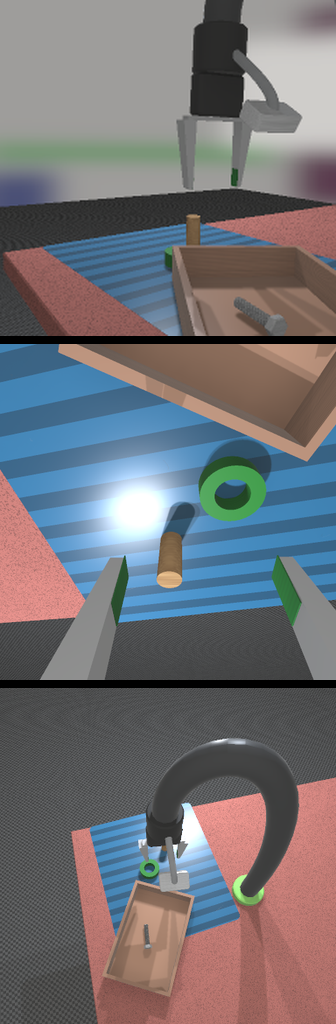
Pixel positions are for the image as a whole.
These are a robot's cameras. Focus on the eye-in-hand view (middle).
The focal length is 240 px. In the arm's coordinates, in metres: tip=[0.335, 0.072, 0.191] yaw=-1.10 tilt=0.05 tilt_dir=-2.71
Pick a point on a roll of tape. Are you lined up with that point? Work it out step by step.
Roll of tape: pixel (238, 503)
Where the gripper would land: (191, 467)
Gap right in the image ≈ 0.044 m
Gap up in the image ≈ -0.031 m
Image right, in the arm's axes = (cos(yaw), sin(yaw)) = (cos(-1.10), sin(-1.10)) = (0.454, -0.891)
Image up, in the arm's axes = (-sin(yaw), cos(yaw)) = (0.891, 0.454)
Move = gap right · image right + gap up · image up = 0.044 · (0.454, -0.891) + (-0.031) · (0.891, 0.454) = (-0.008, -0.053) m
Target = tip + move = (0.335, 0.072) + (-0.008, -0.053) = (0.327, 0.019) m
Length of the move = √((-0.008)² + (-0.053)²) = 0.054 m
Lined up (within 0.02 m)? 0.054 ≥ 0.02, so no
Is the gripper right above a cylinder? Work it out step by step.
Cylinder: pixel (169, 561)
Where the gripper would land: (191, 467)
Gap right in the image ≈ -0.021 m
Gap up in the image ≈ -0.076 m
Image right, in the arm's axes = (cos(yaw), sin(yaw)) = (cos(-1.10), sin(-1.10)) = (0.454, -0.891)
Image up, in the arm's axes = (-sin(yaw), cos(yaw)) = (0.891, 0.454)
Move = gap right · image right + gap up · image up = -0.021 · (0.454, -0.891) + (-0.076) · (0.891, 0.454) = (-0.077, -0.016) m
Target = tip + move = (0.335, 0.072) + (-0.077, -0.016) = (0.258, 0.056) m
Length of the move = √((-0.077)² + (-0.016)²) = 0.079 m
Lined up (within 0.02 m)? 0.079 ≥ 0.02, so no
